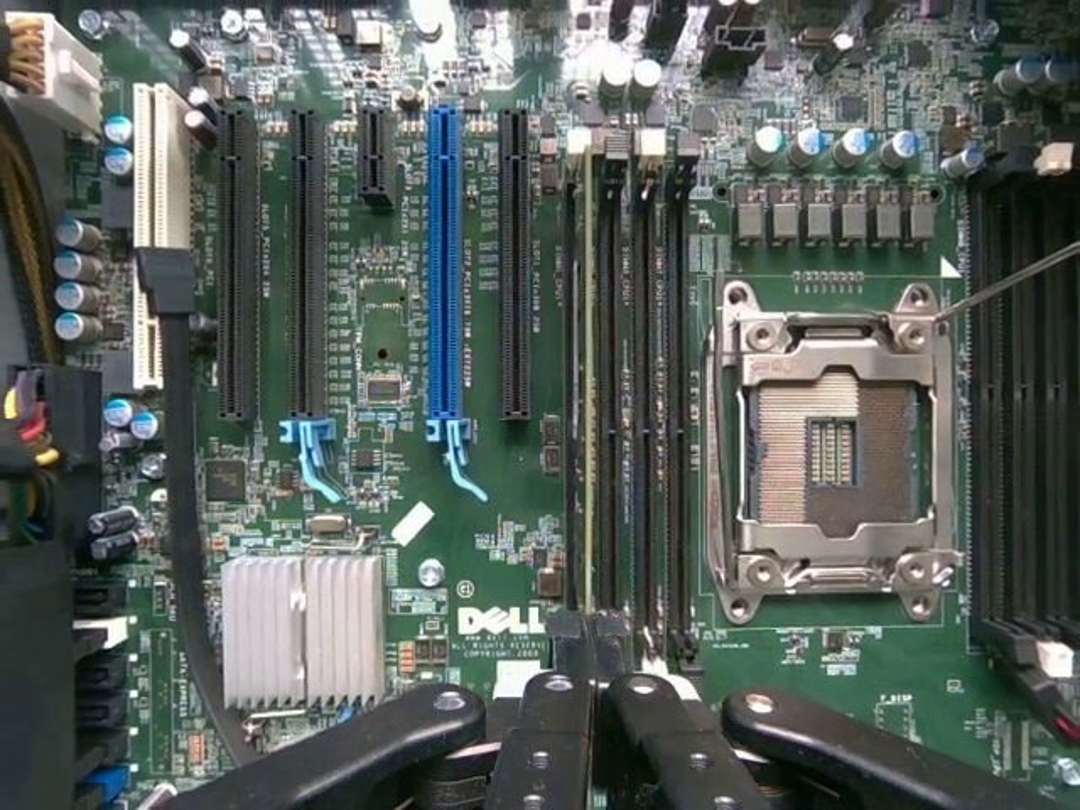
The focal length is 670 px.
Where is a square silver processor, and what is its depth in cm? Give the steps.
Position in the image: (831, 490)
Edges: (830, 314), (835, 592)
Span in the image = sqrt((835 - 830)**2 + (592 - 314)**2) = 278 px
True span ~ 8.3 cm
Distance from the camera = focal length * true span / span in the image = 670 * 8.3 / 278 = 20.0 cm
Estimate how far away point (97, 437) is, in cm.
19.3
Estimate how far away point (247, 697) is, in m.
0.189
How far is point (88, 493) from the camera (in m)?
0.191
